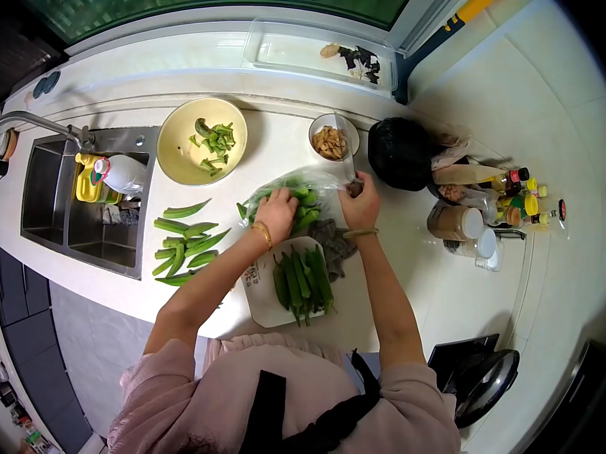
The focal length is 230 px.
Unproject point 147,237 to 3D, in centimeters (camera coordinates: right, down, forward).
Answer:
(-38.7, 2.5, 49.0)

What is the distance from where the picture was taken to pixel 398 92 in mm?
379

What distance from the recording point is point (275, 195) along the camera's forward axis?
45.5 centimetres

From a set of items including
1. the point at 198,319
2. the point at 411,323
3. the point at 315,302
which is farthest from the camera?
the point at 315,302

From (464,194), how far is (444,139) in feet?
0.549

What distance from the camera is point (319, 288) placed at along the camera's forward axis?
1.607 ft

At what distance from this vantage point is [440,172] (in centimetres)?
52.6

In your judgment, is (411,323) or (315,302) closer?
(411,323)

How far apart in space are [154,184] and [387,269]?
0.558 meters

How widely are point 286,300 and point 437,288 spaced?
45.5 centimetres

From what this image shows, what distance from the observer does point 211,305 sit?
32.8cm

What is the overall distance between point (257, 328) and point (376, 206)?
364 mm

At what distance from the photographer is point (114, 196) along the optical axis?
0.598 meters

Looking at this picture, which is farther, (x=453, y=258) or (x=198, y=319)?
(x=453, y=258)

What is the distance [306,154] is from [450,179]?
364mm

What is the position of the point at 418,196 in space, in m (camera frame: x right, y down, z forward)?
(0.320, -0.085, 0.587)

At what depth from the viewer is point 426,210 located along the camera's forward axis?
59.1 centimetres

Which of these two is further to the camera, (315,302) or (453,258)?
(453,258)

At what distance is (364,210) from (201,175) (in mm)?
355

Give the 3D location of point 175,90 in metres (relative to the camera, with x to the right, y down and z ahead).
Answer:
(-0.312, -0.350, 0.448)

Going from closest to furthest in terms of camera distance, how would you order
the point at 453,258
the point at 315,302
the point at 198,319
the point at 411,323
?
the point at 198,319, the point at 411,323, the point at 315,302, the point at 453,258

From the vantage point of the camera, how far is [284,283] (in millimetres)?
504

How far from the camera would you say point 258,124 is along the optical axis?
52.3 cm
